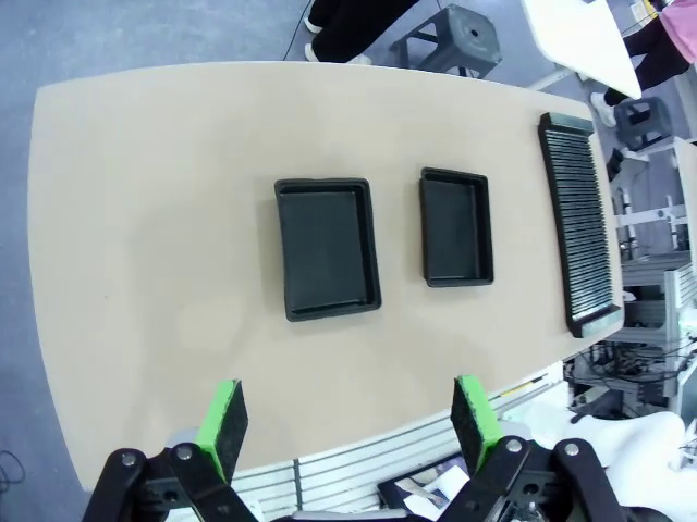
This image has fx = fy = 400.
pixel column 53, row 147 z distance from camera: 41.5cm.
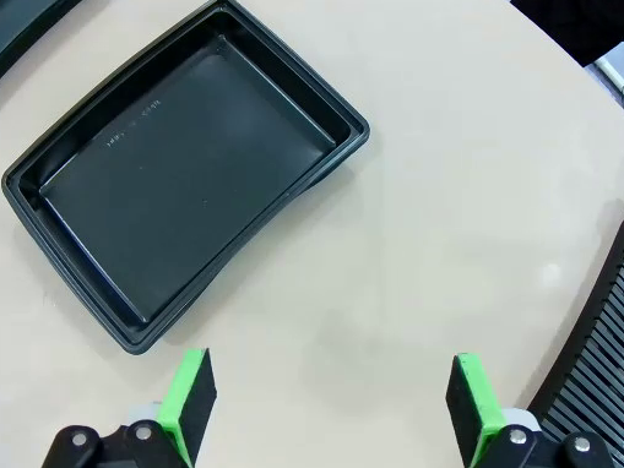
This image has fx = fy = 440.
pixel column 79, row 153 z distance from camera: 25.6cm.
